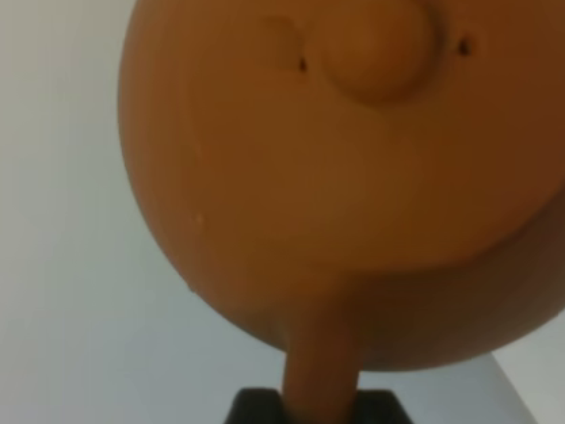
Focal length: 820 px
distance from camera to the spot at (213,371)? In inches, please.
The camera is 14.7in from the spot at (213,371).
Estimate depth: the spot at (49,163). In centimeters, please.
Roughly 36.5cm.
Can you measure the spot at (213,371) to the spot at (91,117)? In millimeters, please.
Roughly 126mm.
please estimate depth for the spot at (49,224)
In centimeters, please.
Estimated at 36.6cm.
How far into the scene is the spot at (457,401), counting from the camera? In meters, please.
That's 0.339m.
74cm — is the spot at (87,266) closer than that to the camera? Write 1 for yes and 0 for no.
1
